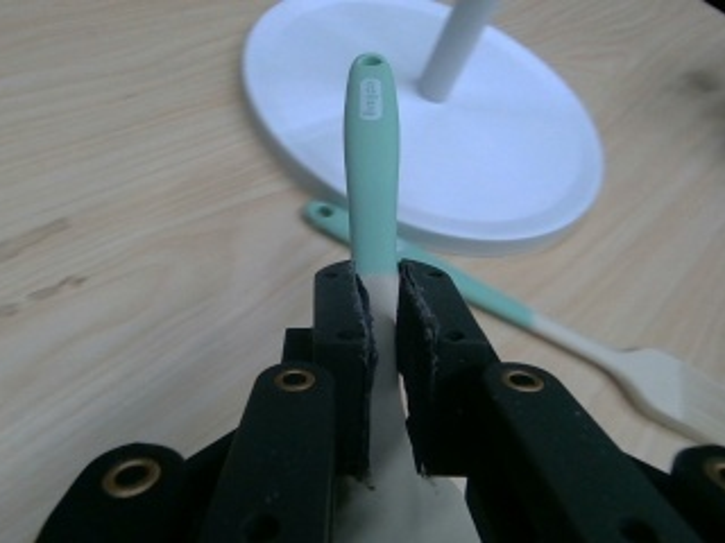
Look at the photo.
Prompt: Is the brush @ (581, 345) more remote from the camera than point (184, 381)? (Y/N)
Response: Y

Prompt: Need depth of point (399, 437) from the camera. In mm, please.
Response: 89 mm

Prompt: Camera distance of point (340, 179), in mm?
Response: 221 mm

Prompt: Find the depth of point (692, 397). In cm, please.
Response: 21.4 cm

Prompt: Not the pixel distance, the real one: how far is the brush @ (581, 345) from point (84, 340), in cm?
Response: 19.4 cm

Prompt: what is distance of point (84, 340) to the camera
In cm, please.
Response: 16.0 cm

